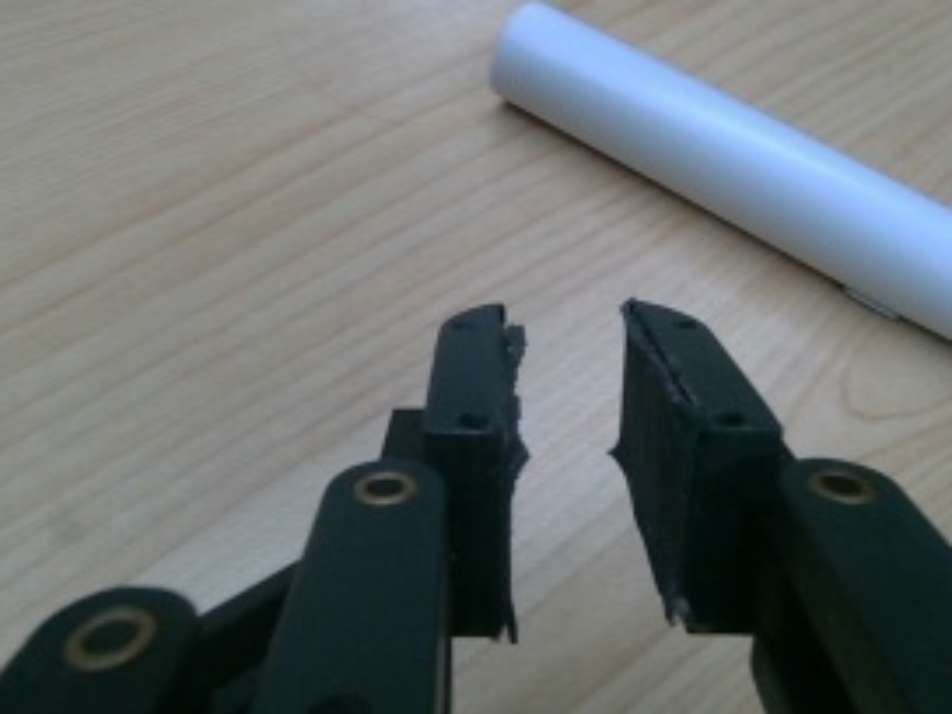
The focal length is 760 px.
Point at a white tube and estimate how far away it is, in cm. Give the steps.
Pixel: (911, 253)
Edge pixels: (843, 281), (895, 182)
Size in the image = √((895 − 843)² + (281 − 182)²) = 112 px
Physical size ≈ 2.4 cm
Distance = focal length × physical size ÷ size in the image = 760 × 2.4 ÷ 112 = 16.3 cm
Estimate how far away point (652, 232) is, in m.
0.182
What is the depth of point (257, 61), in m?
0.205
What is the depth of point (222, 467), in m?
0.150
